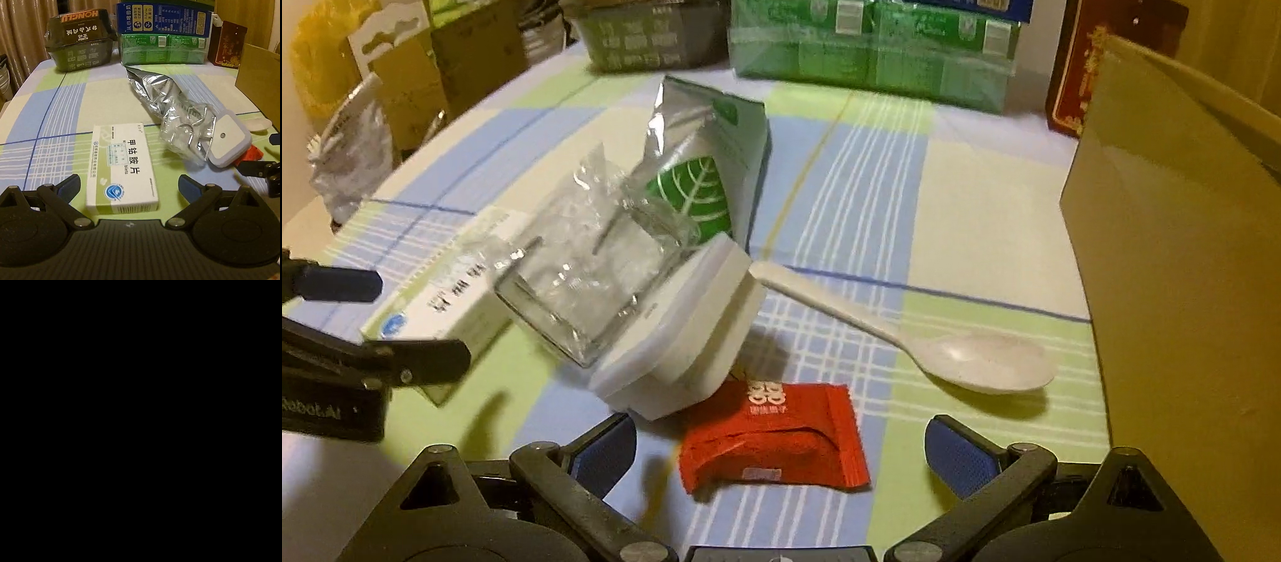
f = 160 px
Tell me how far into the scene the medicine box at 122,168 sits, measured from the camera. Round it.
Roughly 7 in from the viewpoint.
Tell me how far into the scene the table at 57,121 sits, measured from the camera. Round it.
Roughly 10 in from the viewpoint.
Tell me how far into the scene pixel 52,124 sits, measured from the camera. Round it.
Roughly 10 in from the viewpoint.
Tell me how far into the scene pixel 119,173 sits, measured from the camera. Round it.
Roughly 6 in from the viewpoint.
